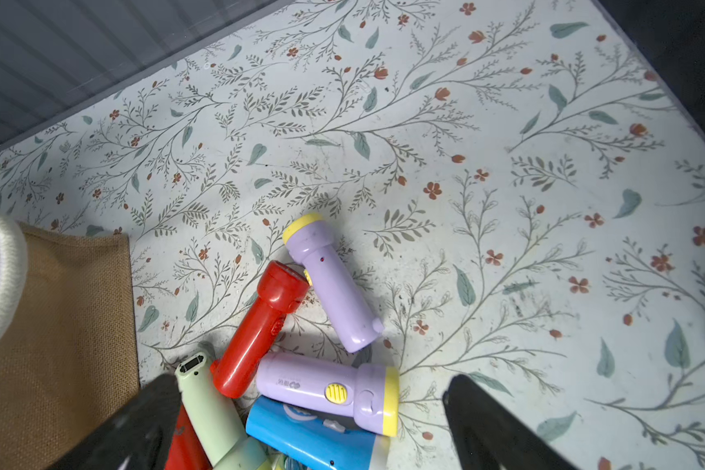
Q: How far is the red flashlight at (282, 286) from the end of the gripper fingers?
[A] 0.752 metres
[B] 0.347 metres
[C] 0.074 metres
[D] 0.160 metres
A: [D]
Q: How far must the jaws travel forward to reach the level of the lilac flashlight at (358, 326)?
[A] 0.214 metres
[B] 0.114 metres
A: [B]
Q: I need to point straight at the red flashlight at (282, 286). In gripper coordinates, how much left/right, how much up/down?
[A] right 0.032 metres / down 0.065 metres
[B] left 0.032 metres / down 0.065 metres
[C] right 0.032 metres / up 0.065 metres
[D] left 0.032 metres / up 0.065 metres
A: [B]
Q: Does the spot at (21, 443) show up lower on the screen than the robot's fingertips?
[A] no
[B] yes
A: [B]
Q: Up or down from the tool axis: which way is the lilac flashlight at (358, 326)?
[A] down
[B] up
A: [A]
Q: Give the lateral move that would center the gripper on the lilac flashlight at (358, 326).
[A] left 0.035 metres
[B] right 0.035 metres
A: [B]
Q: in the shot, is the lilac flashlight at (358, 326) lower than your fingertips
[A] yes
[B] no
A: [B]
